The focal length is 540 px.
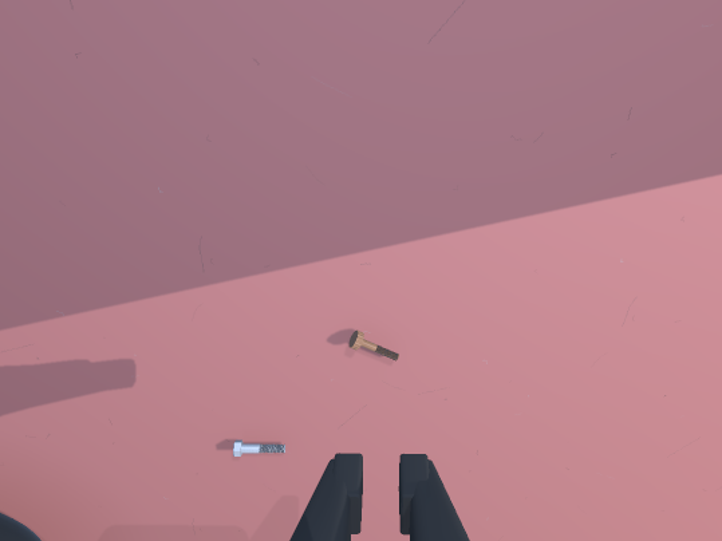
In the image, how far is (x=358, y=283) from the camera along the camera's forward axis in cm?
19.6

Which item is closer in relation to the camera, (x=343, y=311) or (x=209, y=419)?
(x=343, y=311)

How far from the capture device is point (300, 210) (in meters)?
0.180

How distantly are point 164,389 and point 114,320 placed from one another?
0.037m

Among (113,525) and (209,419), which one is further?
(113,525)

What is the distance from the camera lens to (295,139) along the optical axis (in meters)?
0.167

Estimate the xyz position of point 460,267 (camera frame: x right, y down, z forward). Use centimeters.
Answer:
(3.6, -0.1, 19.4)

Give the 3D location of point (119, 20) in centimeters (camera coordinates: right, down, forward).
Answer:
(-6.4, -6.7, 14.8)

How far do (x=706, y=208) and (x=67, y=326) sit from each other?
232 millimetres

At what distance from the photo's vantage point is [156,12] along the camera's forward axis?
0.482 ft

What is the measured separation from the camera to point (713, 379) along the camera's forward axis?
0.229 meters

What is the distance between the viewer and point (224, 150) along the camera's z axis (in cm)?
16.8

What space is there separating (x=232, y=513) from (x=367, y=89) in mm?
215

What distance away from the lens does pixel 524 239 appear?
0.617ft

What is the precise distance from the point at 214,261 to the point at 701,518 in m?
0.291

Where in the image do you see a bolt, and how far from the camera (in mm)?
(367, 344), 206 mm

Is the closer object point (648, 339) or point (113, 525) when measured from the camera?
point (648, 339)

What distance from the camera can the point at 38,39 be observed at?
0.492 ft
